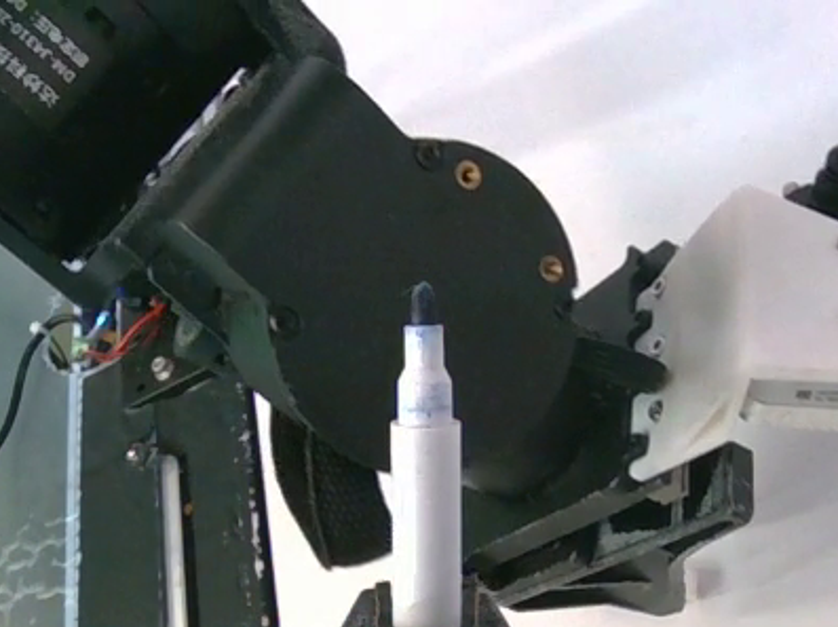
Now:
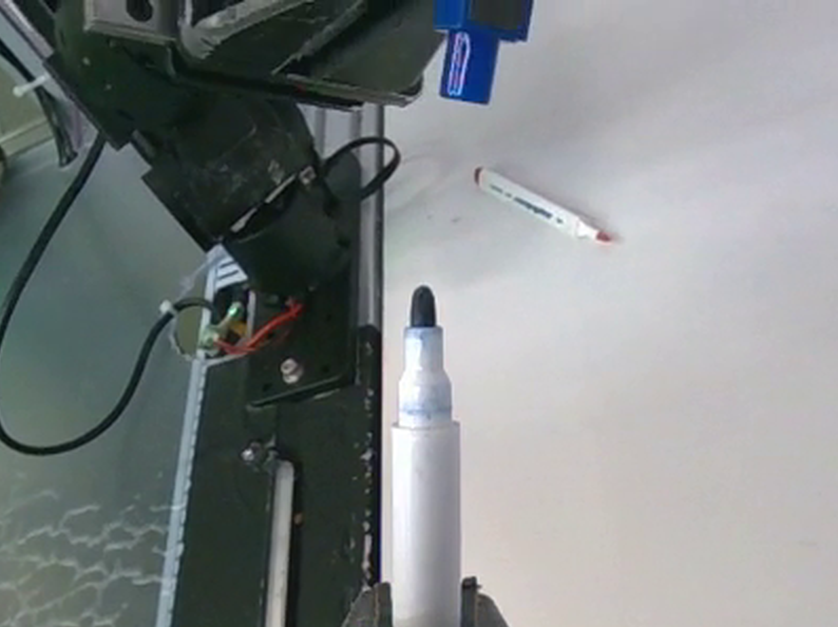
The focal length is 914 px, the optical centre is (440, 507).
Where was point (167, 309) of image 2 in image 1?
[38, 329]
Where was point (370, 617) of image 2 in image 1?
on the gripper
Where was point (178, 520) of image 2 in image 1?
[73, 530]
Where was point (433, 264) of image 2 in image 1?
hidden
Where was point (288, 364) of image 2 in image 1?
[157, 361]
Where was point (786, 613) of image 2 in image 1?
hidden
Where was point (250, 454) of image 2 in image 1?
[133, 455]
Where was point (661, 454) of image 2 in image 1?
hidden
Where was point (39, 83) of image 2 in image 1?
out of view
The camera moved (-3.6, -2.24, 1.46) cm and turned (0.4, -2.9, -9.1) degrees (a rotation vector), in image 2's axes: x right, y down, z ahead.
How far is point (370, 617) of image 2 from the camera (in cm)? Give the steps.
Same point in image 1: it moves with the camera, so can't triangulate
Estimated depth ≈ 12.9 cm
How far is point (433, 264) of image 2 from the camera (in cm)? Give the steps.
Same point in image 1: hidden, so can't triangulate
Estimated depth ≈ 54.9 cm
